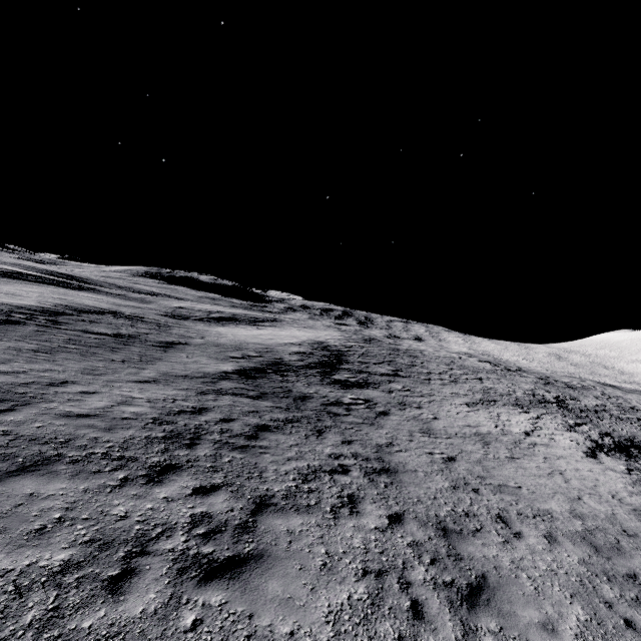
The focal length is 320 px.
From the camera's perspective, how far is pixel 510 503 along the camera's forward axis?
924cm

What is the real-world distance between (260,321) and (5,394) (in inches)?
1471

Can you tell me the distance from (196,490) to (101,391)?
19.3ft

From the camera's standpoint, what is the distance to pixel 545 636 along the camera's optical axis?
489 cm

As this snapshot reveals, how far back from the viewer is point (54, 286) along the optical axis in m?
34.6

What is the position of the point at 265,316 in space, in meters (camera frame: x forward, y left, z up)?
(51.94, 8.85, 0.57)

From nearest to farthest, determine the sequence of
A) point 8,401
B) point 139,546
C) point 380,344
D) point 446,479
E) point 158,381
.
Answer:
point 139,546 < point 8,401 < point 446,479 < point 158,381 < point 380,344

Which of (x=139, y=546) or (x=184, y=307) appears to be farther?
(x=184, y=307)

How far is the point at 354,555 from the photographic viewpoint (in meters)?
5.55

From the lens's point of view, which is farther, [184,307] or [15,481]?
[184,307]

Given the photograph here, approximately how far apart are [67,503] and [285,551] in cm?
352

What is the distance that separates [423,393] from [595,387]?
36.7 metres

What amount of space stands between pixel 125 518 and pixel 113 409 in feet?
15.6

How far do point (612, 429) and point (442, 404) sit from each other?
12.6 metres

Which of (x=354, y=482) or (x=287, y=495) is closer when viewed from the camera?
(x=287, y=495)

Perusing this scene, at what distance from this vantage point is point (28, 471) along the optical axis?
18.0 ft

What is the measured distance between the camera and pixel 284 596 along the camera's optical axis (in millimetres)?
4383

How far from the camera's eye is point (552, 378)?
145 ft

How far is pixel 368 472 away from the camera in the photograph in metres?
9.15

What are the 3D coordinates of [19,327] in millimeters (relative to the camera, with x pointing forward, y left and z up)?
(14711, 13814, -299)

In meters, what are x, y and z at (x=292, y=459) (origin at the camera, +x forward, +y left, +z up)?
(8.80, 0.76, -3.81)

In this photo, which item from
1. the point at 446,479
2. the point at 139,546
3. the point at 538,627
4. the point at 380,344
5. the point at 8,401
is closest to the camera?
the point at 139,546

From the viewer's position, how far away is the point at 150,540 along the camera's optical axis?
473 centimetres
